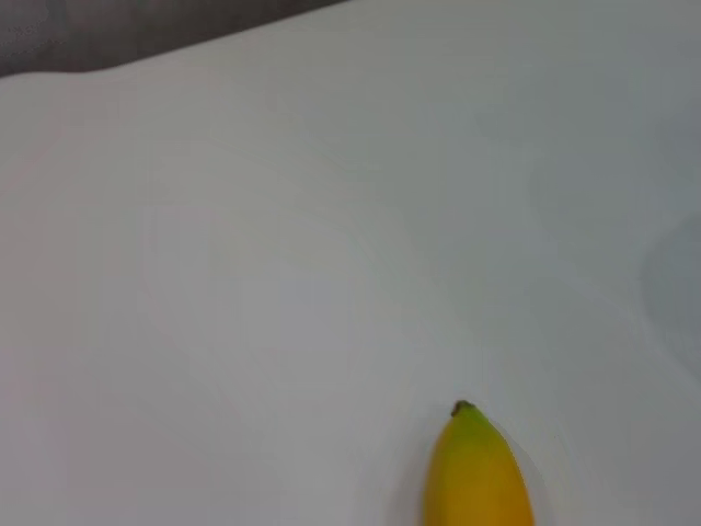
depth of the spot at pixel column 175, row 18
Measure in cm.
Close to 42.9 cm.
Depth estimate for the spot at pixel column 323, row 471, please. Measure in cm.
23.5 cm or so.
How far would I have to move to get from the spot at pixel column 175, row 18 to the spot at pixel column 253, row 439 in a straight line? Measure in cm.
Estimated: 29.8 cm.
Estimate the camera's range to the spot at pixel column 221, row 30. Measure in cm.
45.1 cm, roughly.
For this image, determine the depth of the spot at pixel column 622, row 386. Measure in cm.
The spot at pixel column 622, row 386 sits about 25.9 cm away.
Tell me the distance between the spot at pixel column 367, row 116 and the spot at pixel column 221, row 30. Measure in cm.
roughly 14.7 cm
